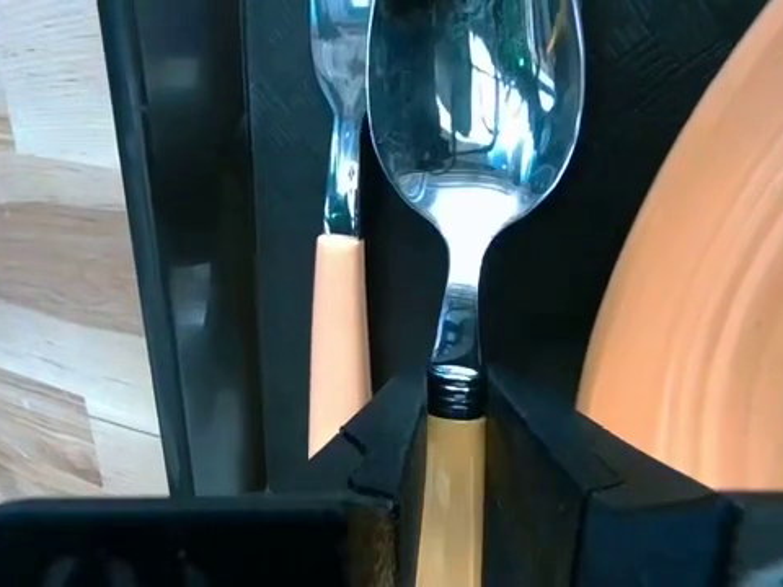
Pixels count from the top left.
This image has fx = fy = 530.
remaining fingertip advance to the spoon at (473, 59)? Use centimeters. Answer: 0.5 centimeters
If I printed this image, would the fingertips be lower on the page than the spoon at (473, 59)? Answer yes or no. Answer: yes
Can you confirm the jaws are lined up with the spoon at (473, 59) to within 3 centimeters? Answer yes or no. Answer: no
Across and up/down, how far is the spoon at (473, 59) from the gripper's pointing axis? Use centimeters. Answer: 0.1 centimeters right, then 6.2 centimeters up
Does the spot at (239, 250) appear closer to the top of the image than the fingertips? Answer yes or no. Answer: yes
